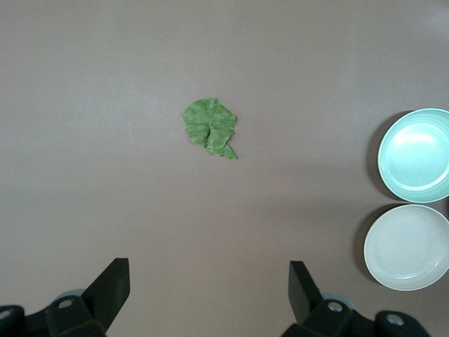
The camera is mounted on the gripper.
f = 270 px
In the wrist camera's frame, what's the left/right, up/down and forward/back translation from the leaf seen at (209, 122) to the blue plate seen at (414, 150)? Use cm. Use signs: + is right and down and forward. Format: JSON
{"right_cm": 43.9, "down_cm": 6.0, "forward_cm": -0.3}
Looking at this image, is the leaf seen at (209, 122) narrow enough for a gripper whose fingers open to 5 centimeters? Format: JSON
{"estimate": false}
